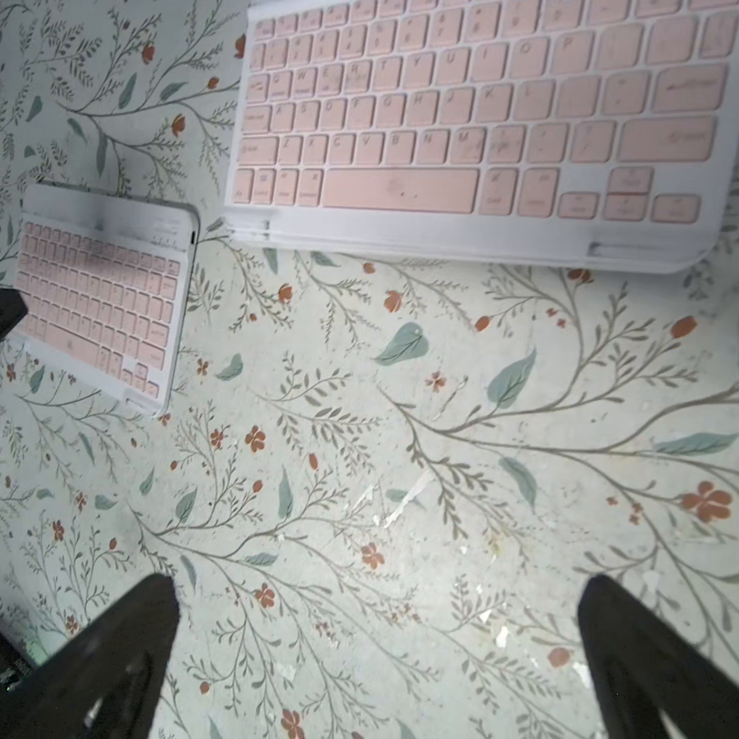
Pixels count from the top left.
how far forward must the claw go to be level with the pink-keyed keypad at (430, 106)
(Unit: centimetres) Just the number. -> 16.8
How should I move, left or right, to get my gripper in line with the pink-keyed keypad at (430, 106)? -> right
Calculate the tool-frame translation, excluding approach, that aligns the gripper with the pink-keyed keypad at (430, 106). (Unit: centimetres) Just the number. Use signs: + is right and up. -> [2.2, 10.2]
